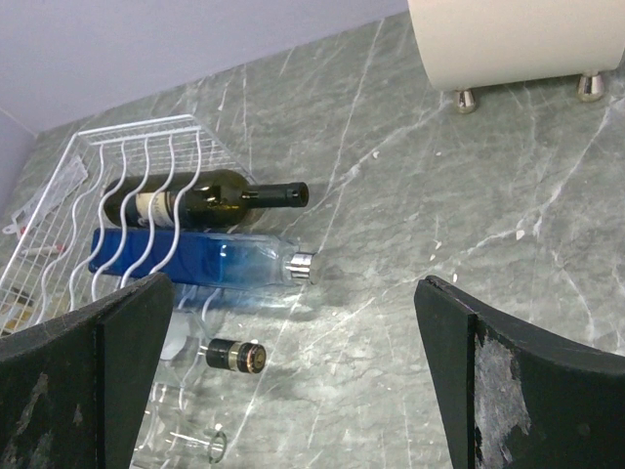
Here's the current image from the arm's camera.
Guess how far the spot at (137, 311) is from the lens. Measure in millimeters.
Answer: around 120 mm
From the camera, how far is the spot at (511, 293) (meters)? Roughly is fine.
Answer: around 0.39 m
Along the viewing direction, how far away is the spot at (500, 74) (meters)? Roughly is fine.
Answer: around 0.42 m
